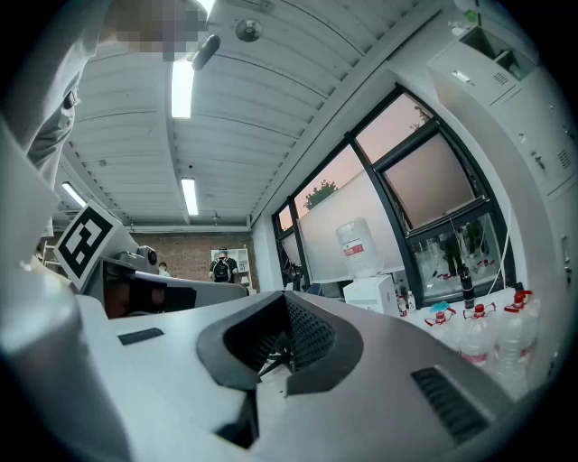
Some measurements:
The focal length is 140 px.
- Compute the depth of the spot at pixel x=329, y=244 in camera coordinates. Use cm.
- 212.9 cm
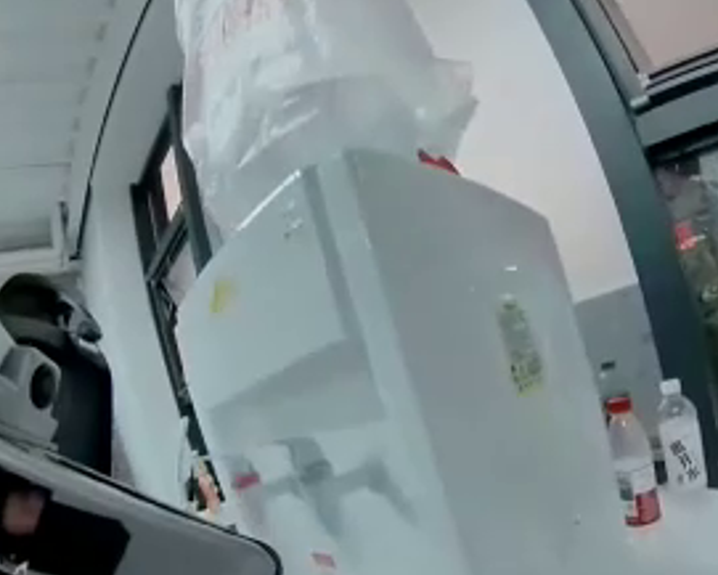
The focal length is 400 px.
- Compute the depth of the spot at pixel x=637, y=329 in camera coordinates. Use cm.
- 71.8 cm
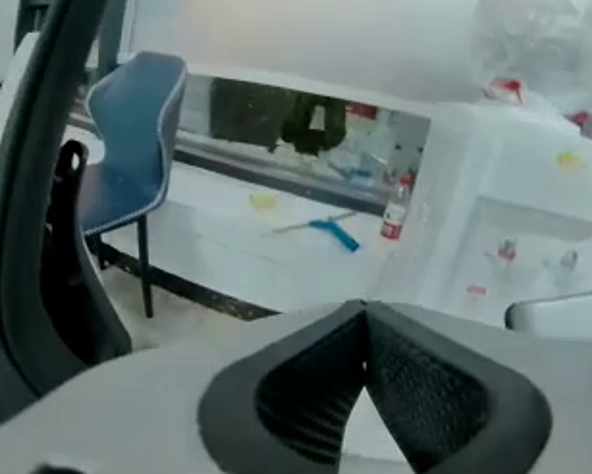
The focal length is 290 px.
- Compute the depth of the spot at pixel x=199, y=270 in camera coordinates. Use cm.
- 104.2 cm
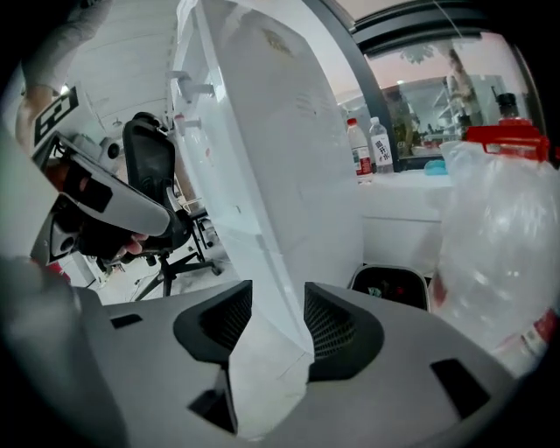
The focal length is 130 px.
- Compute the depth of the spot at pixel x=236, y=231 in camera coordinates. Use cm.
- 20.4 cm
